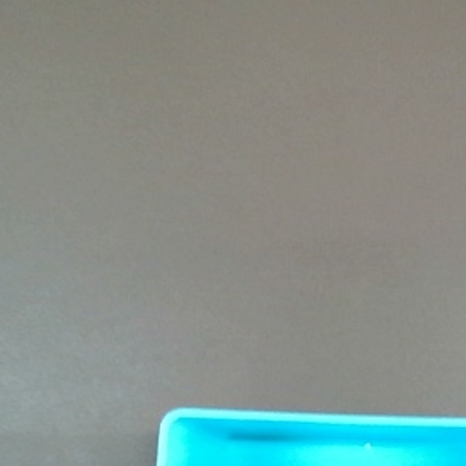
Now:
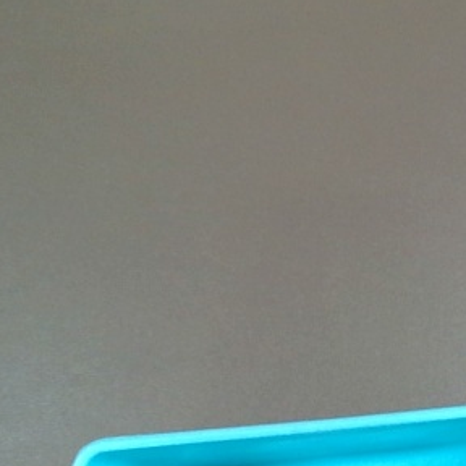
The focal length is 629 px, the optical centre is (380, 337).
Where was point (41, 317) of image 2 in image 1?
[139, 309]
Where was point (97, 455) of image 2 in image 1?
[178, 419]
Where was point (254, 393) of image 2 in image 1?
[286, 384]
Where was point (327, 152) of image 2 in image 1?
[363, 206]
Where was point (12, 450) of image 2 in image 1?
[110, 403]
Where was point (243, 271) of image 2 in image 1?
[289, 291]
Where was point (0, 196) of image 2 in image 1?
[118, 215]
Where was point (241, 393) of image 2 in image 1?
[277, 383]
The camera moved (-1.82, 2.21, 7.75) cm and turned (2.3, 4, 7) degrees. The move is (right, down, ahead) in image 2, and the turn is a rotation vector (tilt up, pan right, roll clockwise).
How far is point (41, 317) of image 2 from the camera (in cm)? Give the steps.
Match in image 1: (139, 309)
Lens distortion: small
Without the rotation = (139, 309) rotated by (-2.3, -4, -7) degrees = (87, 367)
Parallax in y = 367 - 317 = 50 px
Pixels from centre = 367 - 337 = 30 px
Depth = (focal length * move down - pixels from centre * move ahead) / parallax = (629 * 2.21 - 30 * 7.75) / 50 = (1390.09 - 232.5) / 50 = 1157.59 / 50 = 23.2 cm
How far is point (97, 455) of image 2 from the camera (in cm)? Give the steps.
Match in image 1: (178, 419)
Lens distortion: small
Without the rotation = (178, 419) rotated by (-2.3, -4, -7) degrees = (140, 475)
Parallax in x = 140 - 97 = 43 px
Pixels from centre = 140 - 380 = -240 px
Depth = (focal length * move right - pixels from centre * move ahead) / parallax = (629 * (-1.82) - (-240) * 7.75) / 43 = (-1144.78 - (-1860)) / 43 = 715.22 / 43 = 16.6 cm
